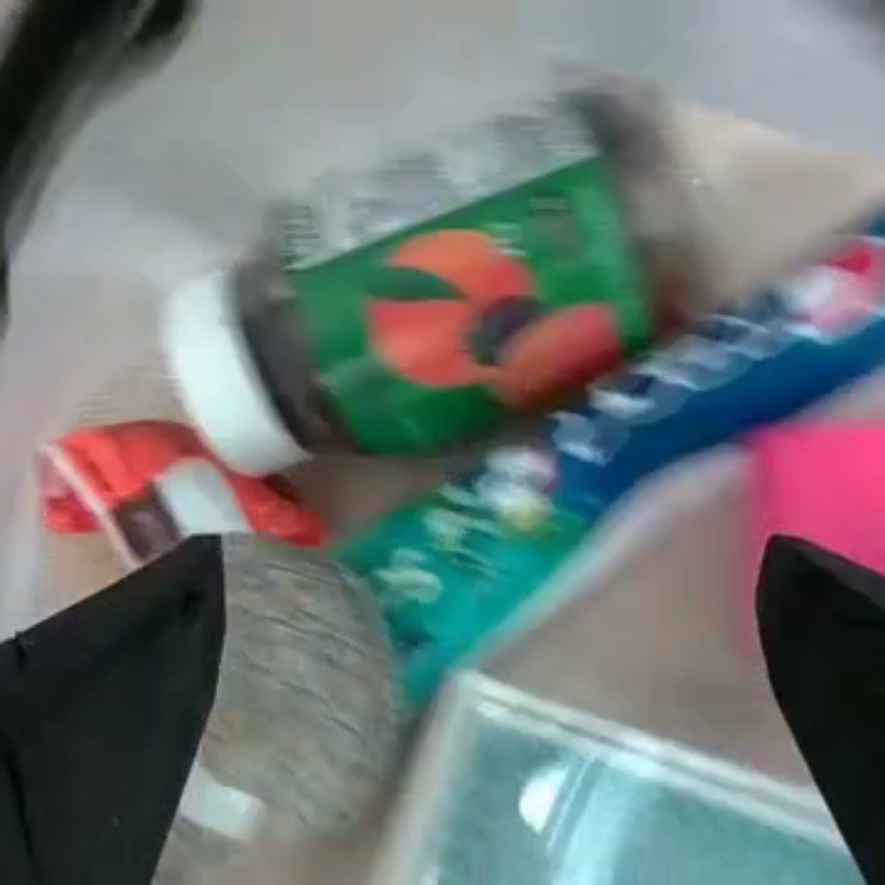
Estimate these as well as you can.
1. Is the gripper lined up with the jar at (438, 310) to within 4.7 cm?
yes
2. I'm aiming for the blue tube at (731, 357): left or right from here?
right
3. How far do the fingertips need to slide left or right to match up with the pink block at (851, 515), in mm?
77 mm to the right
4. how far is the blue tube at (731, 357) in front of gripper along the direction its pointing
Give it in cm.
7.4 cm
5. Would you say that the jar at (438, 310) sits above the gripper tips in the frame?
yes
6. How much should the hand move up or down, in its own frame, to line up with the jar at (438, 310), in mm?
21 mm up
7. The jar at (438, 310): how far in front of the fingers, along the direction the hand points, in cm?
7.9 cm
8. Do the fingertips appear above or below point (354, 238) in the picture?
below
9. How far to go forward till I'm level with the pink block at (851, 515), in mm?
56 mm
